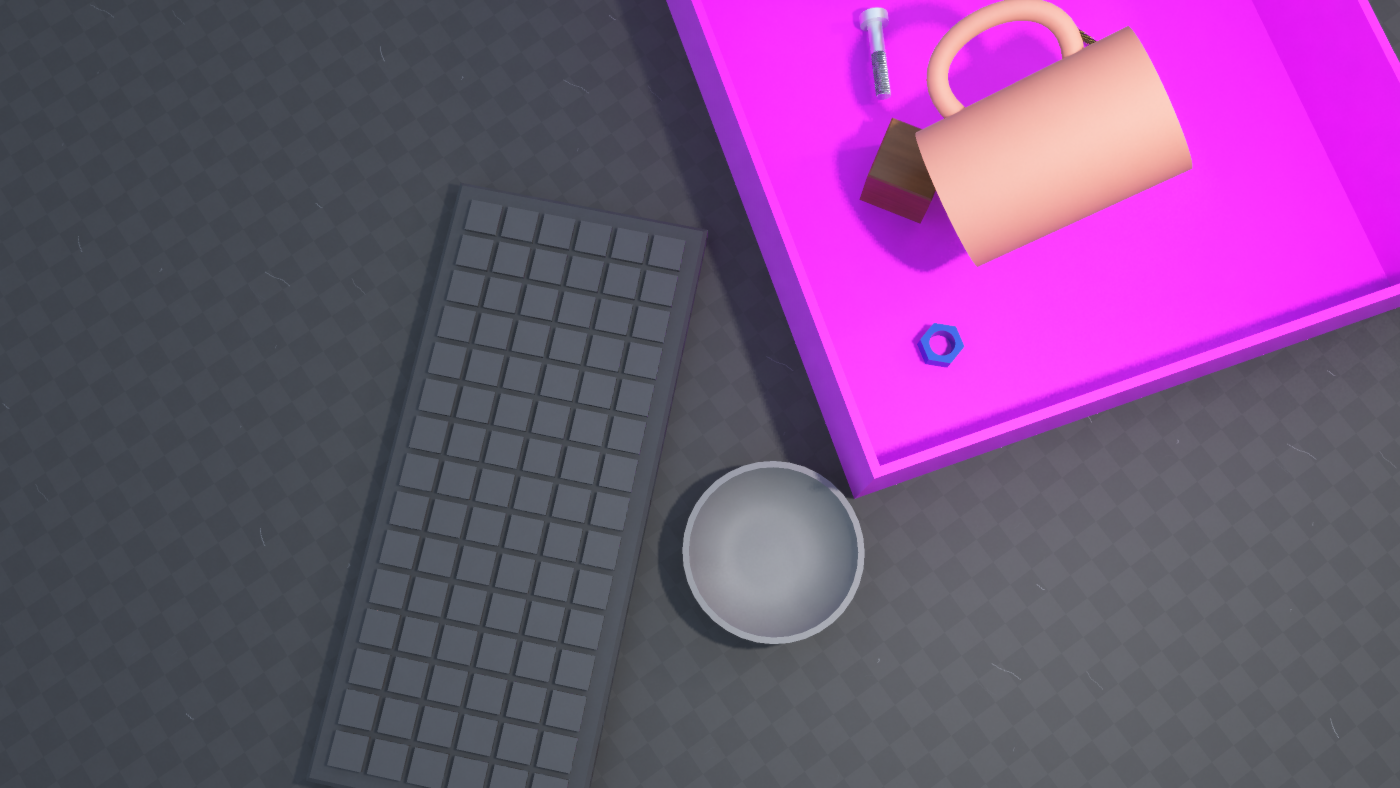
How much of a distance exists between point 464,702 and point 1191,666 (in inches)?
13.67

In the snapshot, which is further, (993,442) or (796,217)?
(796,217)

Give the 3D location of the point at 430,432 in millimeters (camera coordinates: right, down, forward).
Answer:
(-132, 19, 588)

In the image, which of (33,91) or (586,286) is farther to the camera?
(33,91)

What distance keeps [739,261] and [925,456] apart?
15.7 cm

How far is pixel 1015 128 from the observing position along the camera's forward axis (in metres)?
0.519

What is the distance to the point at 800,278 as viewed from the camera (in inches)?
21.34

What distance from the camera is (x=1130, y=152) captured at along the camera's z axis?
50.9 centimetres

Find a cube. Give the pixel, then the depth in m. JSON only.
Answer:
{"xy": [899, 174], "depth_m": 0.592}

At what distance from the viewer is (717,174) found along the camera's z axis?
2.074 ft

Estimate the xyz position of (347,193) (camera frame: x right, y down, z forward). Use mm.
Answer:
(-185, -105, 632)

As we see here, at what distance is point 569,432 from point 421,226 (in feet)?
0.455

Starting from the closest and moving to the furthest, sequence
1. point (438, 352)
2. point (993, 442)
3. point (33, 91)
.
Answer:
point (993, 442), point (438, 352), point (33, 91)

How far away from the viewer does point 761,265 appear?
2.040ft

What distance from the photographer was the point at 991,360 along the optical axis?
607 millimetres

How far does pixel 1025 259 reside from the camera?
0.618 metres

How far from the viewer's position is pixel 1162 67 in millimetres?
639

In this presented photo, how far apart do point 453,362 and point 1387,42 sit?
46.9 centimetres

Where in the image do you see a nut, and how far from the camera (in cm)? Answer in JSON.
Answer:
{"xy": [946, 333], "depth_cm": 60.3}
